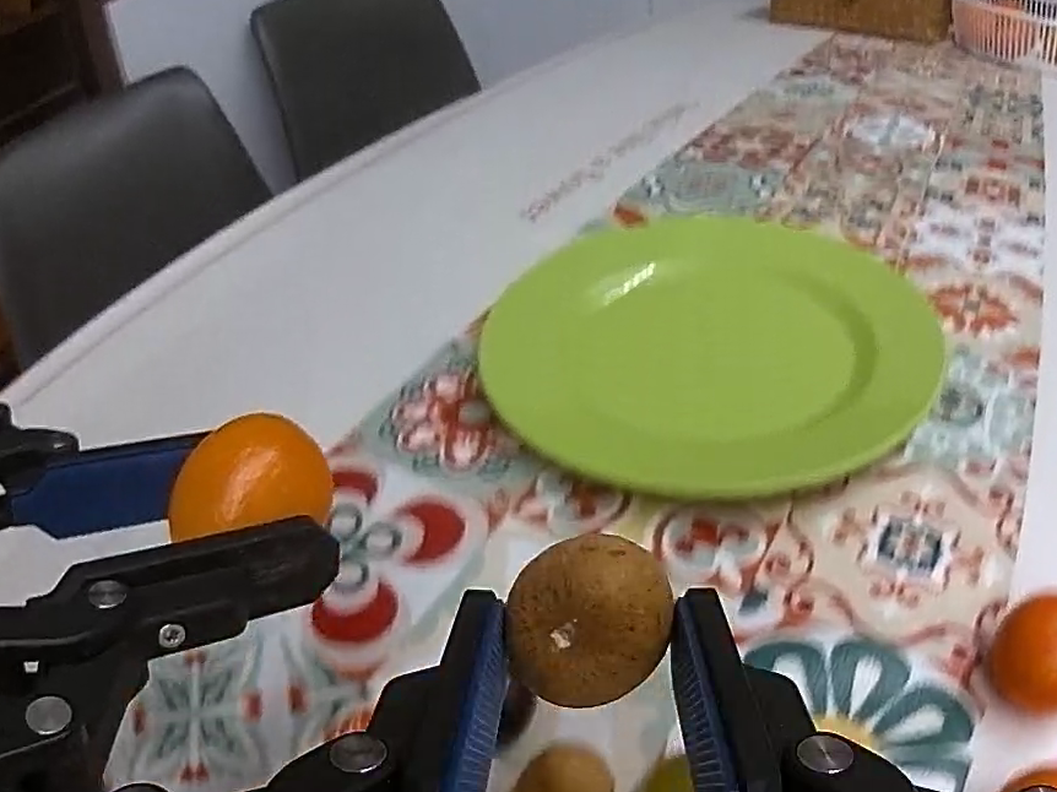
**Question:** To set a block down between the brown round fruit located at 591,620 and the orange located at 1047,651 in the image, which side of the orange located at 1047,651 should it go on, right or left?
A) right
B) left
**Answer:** B

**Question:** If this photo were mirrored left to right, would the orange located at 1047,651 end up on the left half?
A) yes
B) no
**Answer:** A

